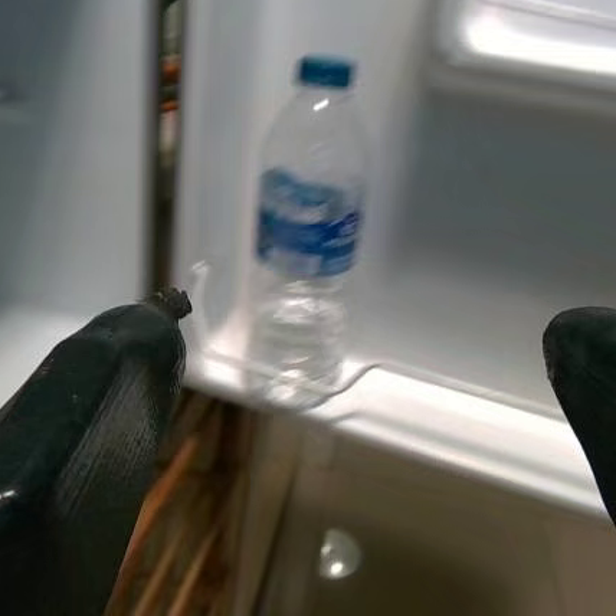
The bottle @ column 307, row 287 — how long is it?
22 cm
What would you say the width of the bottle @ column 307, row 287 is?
6 cm
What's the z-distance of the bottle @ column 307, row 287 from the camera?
37 cm
